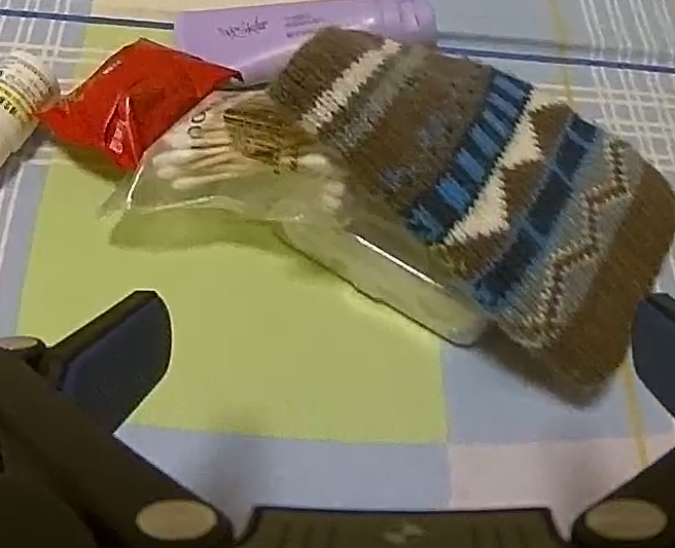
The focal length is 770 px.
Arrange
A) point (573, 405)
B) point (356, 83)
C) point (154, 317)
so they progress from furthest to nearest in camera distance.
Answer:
point (573, 405) > point (356, 83) > point (154, 317)

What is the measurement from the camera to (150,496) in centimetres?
7.2

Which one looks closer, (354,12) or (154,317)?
(154,317)

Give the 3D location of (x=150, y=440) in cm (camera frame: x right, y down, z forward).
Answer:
(-6.0, 5.5, 24.2)

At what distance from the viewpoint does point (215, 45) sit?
30.4 centimetres

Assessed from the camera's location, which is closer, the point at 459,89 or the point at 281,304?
the point at 459,89

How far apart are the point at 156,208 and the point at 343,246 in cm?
6.3

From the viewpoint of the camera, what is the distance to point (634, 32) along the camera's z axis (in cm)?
34.5

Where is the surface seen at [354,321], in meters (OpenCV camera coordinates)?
(0.006, 0.017, 0.270)

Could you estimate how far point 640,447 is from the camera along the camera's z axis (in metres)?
0.257

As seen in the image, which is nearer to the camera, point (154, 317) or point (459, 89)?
point (154, 317)

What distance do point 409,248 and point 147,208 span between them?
8.9 centimetres

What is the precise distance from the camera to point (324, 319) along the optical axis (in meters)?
0.268

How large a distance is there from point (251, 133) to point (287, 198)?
0.025 m

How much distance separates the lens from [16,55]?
0.300 metres

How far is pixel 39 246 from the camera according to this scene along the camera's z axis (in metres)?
0.266

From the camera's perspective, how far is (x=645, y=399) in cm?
26.5

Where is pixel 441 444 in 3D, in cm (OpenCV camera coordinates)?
(3.4, 5.8, 25.2)

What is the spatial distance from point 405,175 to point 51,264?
0.133 m

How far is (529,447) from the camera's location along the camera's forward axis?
10.02 inches

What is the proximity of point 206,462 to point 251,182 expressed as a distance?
9.1 cm

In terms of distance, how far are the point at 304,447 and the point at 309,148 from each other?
0.315 ft

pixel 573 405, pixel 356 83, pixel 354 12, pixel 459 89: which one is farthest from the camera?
pixel 354 12
